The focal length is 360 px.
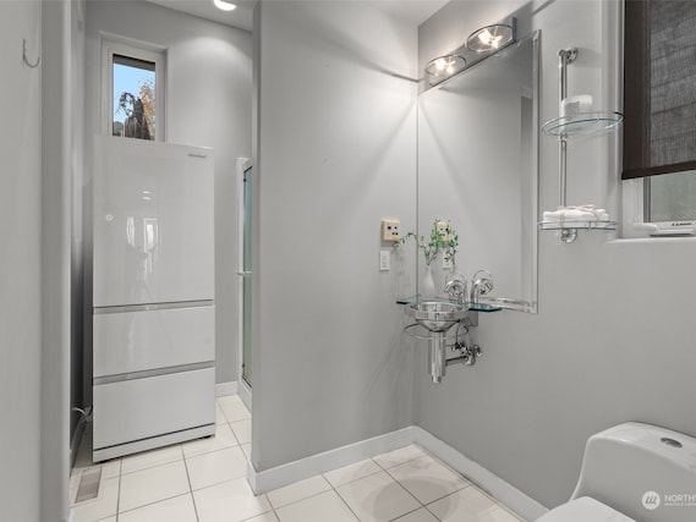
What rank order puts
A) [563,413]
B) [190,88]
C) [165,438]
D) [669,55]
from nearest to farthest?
1. [669,55]
2. [563,413]
3. [165,438]
4. [190,88]

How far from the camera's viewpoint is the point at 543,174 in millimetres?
1682

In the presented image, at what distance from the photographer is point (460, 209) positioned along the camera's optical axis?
212cm

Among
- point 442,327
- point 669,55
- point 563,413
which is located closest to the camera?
point 669,55

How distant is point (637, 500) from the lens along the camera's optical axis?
3.72ft

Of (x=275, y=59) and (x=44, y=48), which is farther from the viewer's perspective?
(x=275, y=59)

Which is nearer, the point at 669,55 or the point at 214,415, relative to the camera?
the point at 669,55

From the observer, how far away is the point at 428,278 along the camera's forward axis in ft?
7.20

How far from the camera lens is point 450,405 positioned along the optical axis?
218 centimetres

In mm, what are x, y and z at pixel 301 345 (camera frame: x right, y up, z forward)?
(-264, -477, 2036)

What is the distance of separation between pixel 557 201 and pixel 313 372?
1517mm

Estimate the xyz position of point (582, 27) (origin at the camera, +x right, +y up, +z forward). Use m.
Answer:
(0.98, 0.98, 1.53)

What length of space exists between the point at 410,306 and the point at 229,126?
2.25 meters

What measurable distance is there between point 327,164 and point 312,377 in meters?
1.23

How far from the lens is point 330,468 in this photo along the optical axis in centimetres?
211

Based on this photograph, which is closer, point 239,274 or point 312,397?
point 312,397

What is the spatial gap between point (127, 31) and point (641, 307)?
3.59 metres

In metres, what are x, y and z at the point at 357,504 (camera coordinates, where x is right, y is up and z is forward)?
(0.05, -1.24, 1.84)

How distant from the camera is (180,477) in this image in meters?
2.02

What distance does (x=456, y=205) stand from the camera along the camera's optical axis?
214 cm

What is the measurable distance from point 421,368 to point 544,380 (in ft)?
2.84

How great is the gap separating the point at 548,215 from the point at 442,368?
925 mm

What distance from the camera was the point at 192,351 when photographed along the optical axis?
7.90 ft
